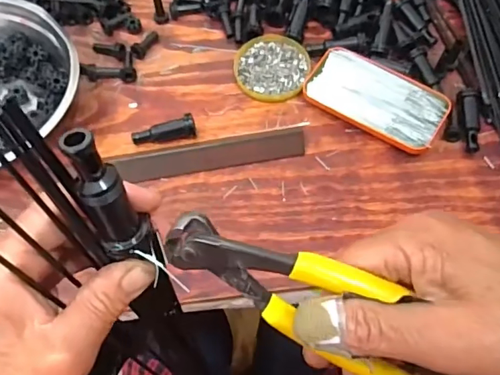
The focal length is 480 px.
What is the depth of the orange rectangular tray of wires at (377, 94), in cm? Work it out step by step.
Edge pixels: (314, 65), (440, 129)
Physical size ≈ 14.9 cm
Apparent size = √((440 - 314)² + (129 - 65)²) = 141 px
Depth = focal length · physical size / apparent size = 480 · 14.9 / 141 = 50.7 cm
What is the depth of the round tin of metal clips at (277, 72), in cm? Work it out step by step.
Edge pixels: (233, 68), (311, 68)
Physical size ≈ 8.7 cm
Apparent size = 311 - 233 = 78 px
Depth = focal length · physical size / apparent size = 480 · 8.7 / 78 = 53.5 cm
